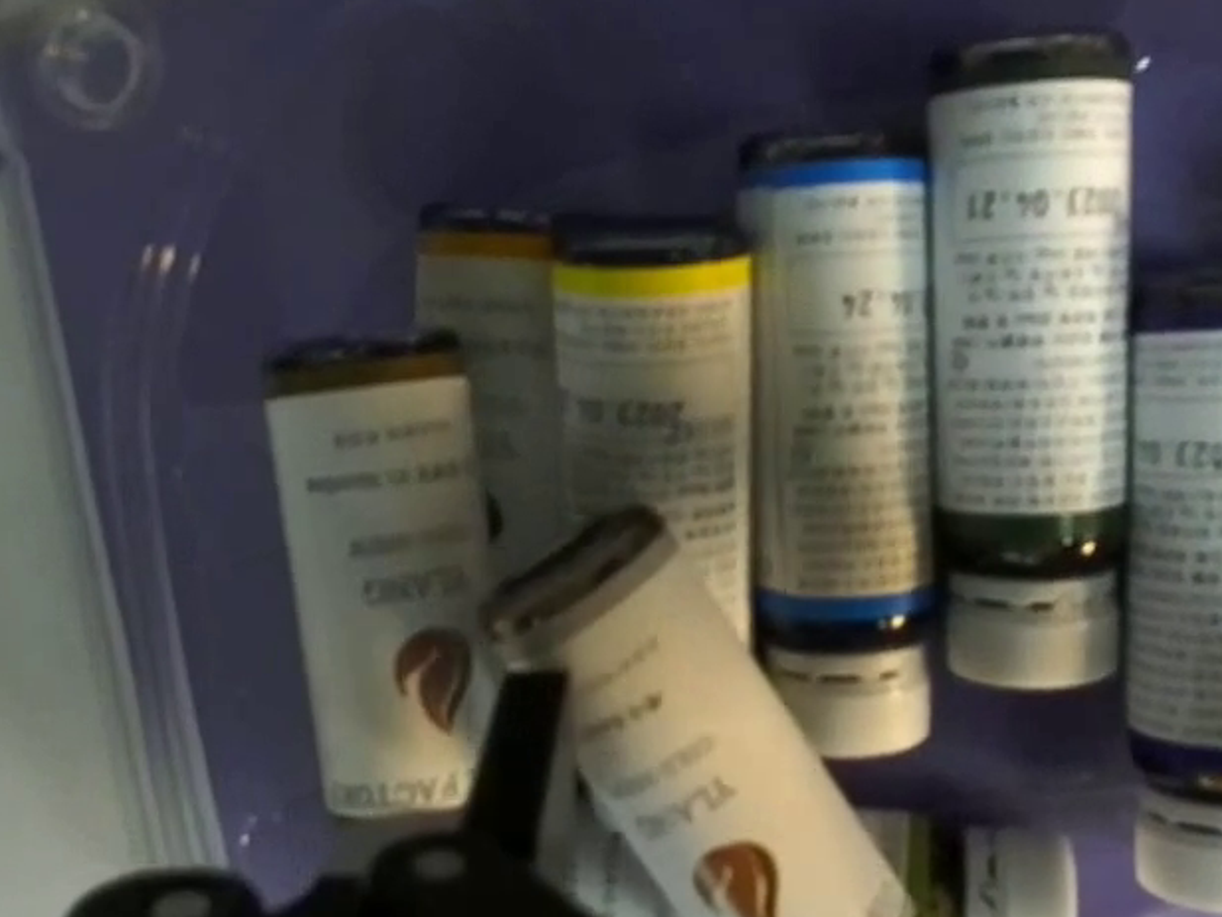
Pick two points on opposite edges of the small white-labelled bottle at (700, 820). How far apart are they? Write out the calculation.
Physical size ≈ 2.3 cm
Endpoints: (638, 861), (810, 748)
Size in pixels = √((810 - 638)² + (861 - 748)²) = 206 px
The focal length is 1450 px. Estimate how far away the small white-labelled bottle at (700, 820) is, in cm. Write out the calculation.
Distance from the camera = focal length · physical size / size in pixels = 1450 · 2.3 / 206 = 16.2 cm
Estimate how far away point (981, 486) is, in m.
0.178
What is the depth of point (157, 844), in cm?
23.2
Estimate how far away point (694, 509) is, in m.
0.176
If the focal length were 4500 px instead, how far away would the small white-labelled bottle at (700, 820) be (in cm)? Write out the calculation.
Distance from the camera = focal length · physical size / size in pixels = 4500 · 2.3 / 206 = 50.2 cm
